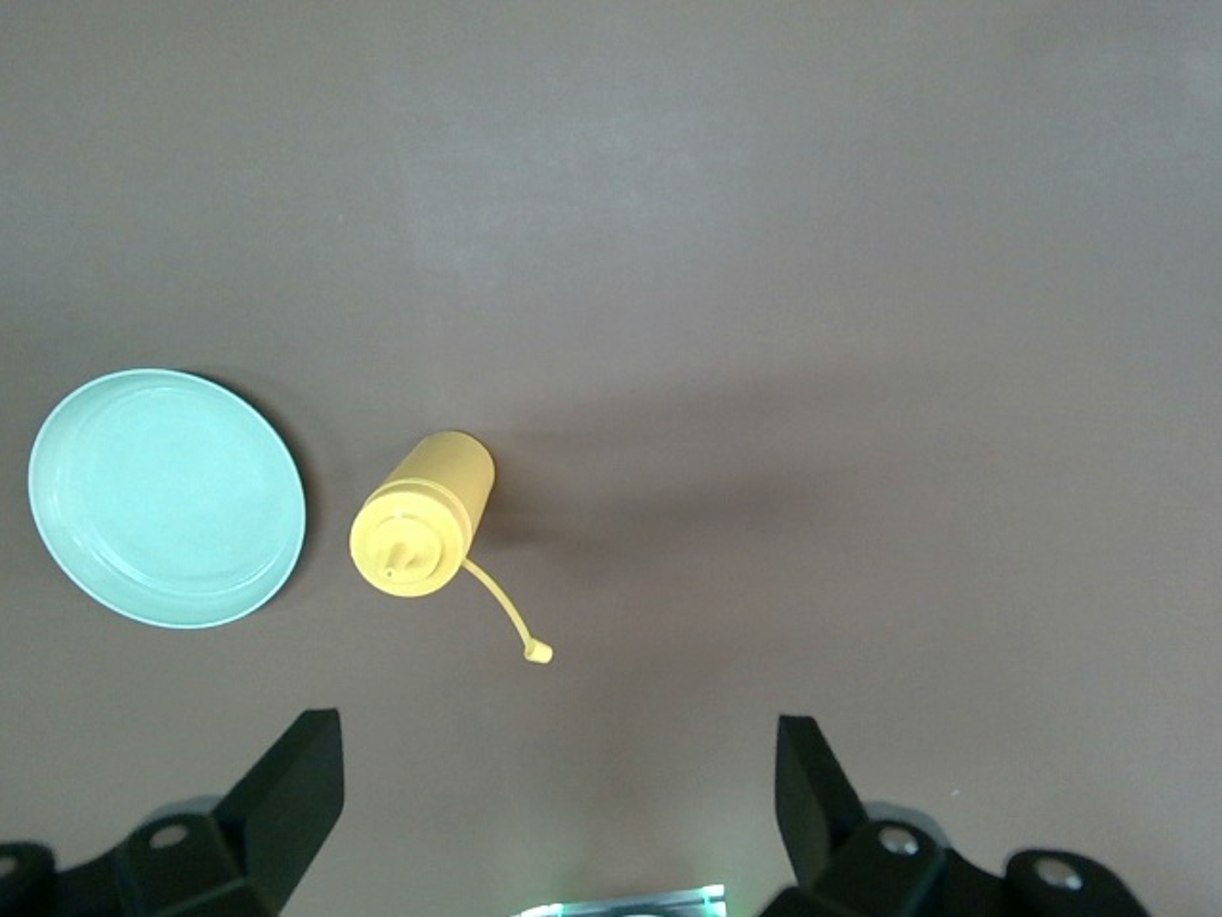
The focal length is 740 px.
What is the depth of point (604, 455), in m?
0.563
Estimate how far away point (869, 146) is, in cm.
51.2
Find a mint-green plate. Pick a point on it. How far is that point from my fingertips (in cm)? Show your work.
Where the fingertips would meet: at (567, 730), depth ~ 16.4 cm
Mint-green plate: at (167, 497), depth ~ 55.6 cm
Forward = object depth - fingertip depth = 55.6 - 16.4 = 39.2 cm
Right of the fingertips ~ -32.9 cm
Down from the fingertips ~ -3.2 cm
Distance = sqrt(forward**2 + right**2 + down**2) = sqrt(39.2**2 + (-32.9)**2 + (-3.2)**2) = 51.3 cm
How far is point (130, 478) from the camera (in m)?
0.550
